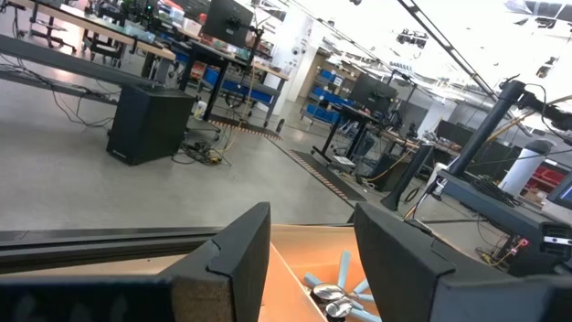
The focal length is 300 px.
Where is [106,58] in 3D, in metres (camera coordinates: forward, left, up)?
(3.464, 2.117, 1.211)

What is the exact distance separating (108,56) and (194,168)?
76.68 inches

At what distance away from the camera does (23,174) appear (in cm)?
164.9

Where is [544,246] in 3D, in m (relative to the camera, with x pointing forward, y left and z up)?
(0.507, -0.449, -0.149)

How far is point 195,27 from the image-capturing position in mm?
2939

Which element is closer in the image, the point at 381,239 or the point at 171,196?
the point at 381,239

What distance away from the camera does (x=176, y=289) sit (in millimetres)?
35

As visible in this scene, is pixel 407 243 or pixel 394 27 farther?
pixel 394 27

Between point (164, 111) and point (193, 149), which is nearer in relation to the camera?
point (164, 111)

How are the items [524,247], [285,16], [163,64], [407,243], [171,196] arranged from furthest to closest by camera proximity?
1. [285,16]
2. [163,64]
3. [171,196]
4. [524,247]
5. [407,243]

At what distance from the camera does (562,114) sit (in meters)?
0.99

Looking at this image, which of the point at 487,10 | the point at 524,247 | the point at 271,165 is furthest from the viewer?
the point at 487,10

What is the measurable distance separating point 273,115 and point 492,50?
3.80 metres

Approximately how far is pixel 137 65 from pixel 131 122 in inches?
54.10

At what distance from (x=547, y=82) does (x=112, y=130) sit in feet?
18.53

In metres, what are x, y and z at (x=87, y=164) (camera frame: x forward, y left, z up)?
(1.986, 1.345, -0.022)

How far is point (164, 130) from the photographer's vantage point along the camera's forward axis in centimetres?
238.5

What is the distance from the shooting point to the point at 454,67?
5187mm

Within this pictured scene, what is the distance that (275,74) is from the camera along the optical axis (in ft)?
15.15

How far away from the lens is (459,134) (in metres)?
4.46

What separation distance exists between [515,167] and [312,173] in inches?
110.70

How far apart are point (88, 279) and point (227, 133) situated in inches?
156.13

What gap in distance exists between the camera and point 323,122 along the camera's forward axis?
5908 mm
